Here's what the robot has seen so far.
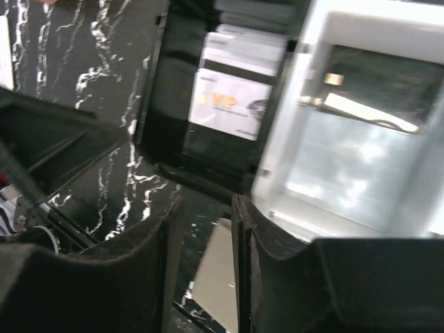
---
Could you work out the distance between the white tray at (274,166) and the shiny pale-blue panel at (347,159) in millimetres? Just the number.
91
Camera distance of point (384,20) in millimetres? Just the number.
169
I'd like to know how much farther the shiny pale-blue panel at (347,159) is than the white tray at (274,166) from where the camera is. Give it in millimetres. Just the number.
50
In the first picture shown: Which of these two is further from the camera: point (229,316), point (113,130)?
point (229,316)
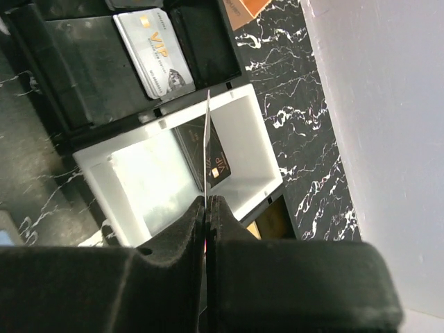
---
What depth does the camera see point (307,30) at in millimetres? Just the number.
537
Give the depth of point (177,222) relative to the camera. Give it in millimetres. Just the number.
99
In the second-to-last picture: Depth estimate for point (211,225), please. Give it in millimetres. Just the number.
317
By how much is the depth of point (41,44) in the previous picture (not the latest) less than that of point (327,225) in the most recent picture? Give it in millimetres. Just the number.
159
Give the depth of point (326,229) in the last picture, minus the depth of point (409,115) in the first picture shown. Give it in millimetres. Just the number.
324
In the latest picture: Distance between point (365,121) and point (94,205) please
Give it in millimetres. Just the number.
541
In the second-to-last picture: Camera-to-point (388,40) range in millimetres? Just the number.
198
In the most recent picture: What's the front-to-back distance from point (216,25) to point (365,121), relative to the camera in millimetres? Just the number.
279
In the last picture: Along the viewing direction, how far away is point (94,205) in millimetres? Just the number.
254
